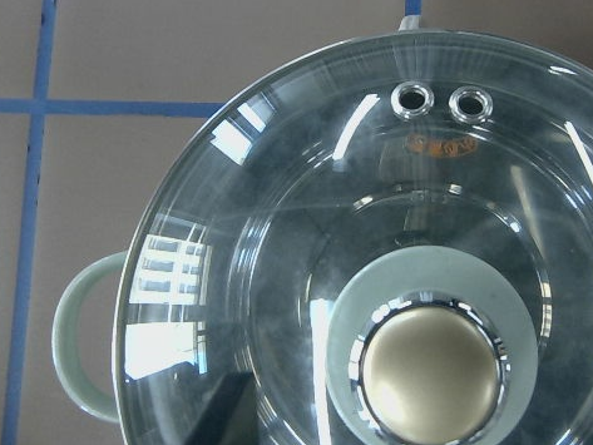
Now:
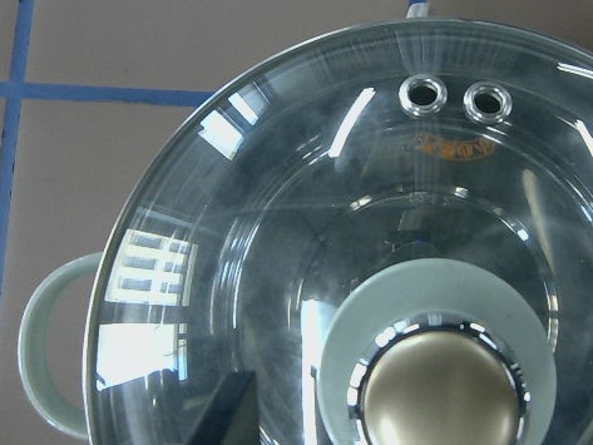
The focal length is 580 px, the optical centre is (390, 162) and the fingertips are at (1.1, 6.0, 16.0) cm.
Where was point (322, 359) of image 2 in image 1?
[327, 338]
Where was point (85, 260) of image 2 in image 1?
[111, 258]
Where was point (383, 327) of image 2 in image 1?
[378, 305]
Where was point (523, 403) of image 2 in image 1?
[504, 371]
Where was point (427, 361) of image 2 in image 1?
[419, 333]
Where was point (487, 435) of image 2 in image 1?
[472, 399]
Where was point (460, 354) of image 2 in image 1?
[448, 327]
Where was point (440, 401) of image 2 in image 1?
[430, 369]
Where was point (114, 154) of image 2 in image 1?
[133, 164]
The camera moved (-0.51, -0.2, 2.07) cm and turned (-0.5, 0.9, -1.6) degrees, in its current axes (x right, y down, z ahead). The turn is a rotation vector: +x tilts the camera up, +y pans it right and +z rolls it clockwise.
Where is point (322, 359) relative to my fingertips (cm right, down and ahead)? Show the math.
In image 1: (327, 338)
Lens distortion: small
With the camera's turn undone = (327, 338) rotated by (0.5, -0.9, 1.6) degrees = (313, 331)
Parallax in y = 331 − 359 = -28 px
Pixels from centre = 331 − 162 = 169 px
Depth = (focal length × move down − pixels from centre × move ahead) ÷ parallax = (580 × (-0.2) − 169 × 2.07) ÷ (-28) = (-116 − 349.83) ÷ (-28) = -465.83 ÷ (-28) = 16.6 cm
Right of the camera = (x − centre x) × depth ÷ focal length = (322 − 390) × 16.6 ÷ 580 = -1.9 cm
Down from the camera = (y − centre y) × depth ÷ focal length = (359 − 162) × 16.6 ÷ 580 = 5.6 cm
Offset = (right, down, depth) − fingertips = (-1.9, 5.6, 16.6) − (1.1, 6.0, 16.0) = (-3.0, -0.4, 0.6) cm
Would the fingertips close on that exact spot? maybe
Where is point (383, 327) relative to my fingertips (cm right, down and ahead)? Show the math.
In image 1: (378, 305)
Lens distortion: small
With the camera's turn undone = (378, 305) rotated by (0.5, -0.9, 1.6) degrees = (365, 299)
Parallax in y = 299 − 327 = -28 px
Pixels from centre = 299 − 162 = 137 px
Depth = (focal length × move down − pixels from centre × move ahead) ÷ parallax = (580 × (-0.2) − 137 × 2.07) ÷ (-28) = (-116 − 283.59) ÷ (-28) = -399.59 ÷ (-28) = 14.3 cm
Right of the camera = (x − centre x) × depth ÷ focal length = (383 − 390) × 14.3 ÷ 580 = -0.2 cm
Down from the camera = (y − centre y) × depth ÷ focal length = (327 − 162) × 14.3 ÷ 580 = 4.1 cm
Offset = (right, down, depth) − fingertips = (-0.2, 4.1, 14.3) − (1.1, 6.0, 16.0) = (-1.3, -1.9, -1.7) cm
Would the fingertips close on that exact spot? no
